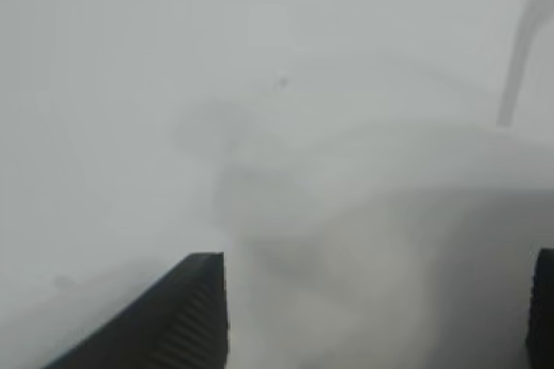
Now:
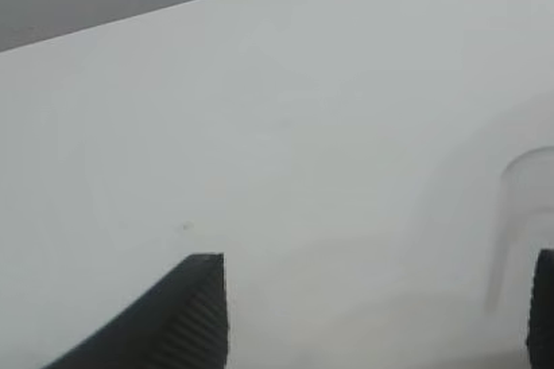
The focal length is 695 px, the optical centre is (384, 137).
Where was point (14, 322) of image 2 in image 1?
[180, 7]
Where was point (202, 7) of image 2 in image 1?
out of view
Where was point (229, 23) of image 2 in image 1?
out of view
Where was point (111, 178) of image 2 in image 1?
out of view
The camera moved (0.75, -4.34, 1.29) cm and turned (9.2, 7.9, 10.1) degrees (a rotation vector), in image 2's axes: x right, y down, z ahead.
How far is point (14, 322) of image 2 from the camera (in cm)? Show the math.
In image 1: (180, 7)
Lens distortion: small
Without the rotation = (180, 7) rotated by (-9.2, -7.9, -10.1) degrees = (64, 164)
Parallax in y = 164 − 322 = -158 px
Pixels from centre = 164 − 137 = 27 px
Depth = (focal length × move down − pixels from centre × move ahead) / parallax = (695 × (-4.34) − 27 × 1.29) / (-158) = (-3016.3 − 34.83) / (-158) = -3051.13 / (-158) = 19.3 cm
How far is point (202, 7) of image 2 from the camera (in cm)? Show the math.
In image 1: out of view, so can't triangulate
Estimated depth ≈ 32.3 cm
